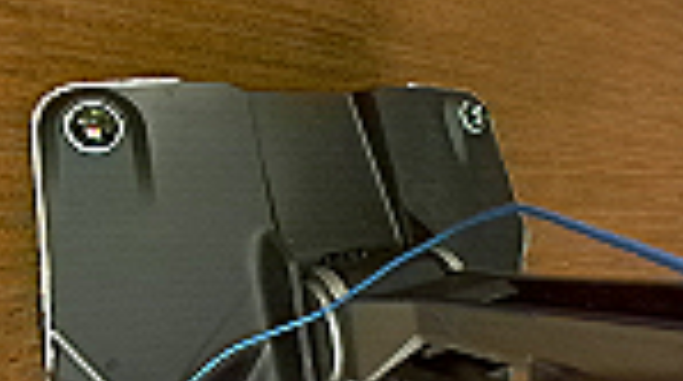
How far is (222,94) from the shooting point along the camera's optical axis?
499mm

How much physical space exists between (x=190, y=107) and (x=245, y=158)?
85 millimetres

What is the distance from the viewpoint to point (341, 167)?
1.931ft

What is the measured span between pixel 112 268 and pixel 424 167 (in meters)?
0.419

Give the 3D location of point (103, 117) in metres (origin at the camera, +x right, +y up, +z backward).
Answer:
(-0.243, 0.075, -0.417)

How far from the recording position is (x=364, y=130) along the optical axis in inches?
24.66

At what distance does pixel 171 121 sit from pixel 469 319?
14.63 inches

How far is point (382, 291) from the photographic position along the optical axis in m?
0.408

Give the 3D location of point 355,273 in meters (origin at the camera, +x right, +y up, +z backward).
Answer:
(0.014, -0.083, -0.422)

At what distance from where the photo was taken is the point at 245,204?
47.0 cm

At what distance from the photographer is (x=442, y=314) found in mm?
280

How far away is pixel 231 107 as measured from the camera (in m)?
0.499

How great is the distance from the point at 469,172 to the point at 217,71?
1.327ft

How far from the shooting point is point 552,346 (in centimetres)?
21.3

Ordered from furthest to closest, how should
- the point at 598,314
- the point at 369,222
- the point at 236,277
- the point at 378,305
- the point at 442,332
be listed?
the point at 369,222 > the point at 236,277 > the point at 378,305 > the point at 442,332 > the point at 598,314

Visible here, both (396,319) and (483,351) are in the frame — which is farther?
(396,319)

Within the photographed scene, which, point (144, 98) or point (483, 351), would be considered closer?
point (483, 351)

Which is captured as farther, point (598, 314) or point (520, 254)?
point (520, 254)

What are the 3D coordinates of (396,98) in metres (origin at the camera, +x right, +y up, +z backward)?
(0.082, 0.137, -0.626)

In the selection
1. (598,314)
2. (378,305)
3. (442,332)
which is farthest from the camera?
(378,305)

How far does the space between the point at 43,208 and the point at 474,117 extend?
1.953 feet

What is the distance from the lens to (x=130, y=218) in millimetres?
418

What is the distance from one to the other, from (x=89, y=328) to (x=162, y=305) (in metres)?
0.064
